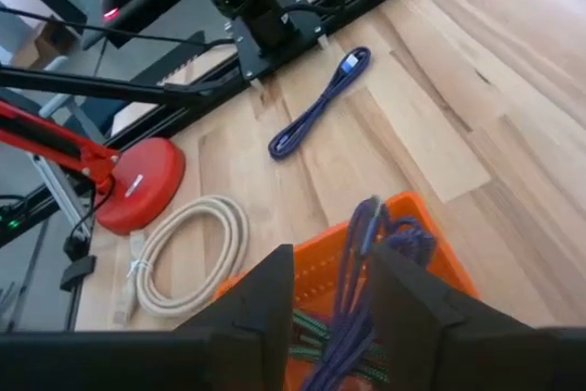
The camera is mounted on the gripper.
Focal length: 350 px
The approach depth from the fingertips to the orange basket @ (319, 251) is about 0.112 m.
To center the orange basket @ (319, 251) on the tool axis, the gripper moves 0.003 m right and 0.060 m down.
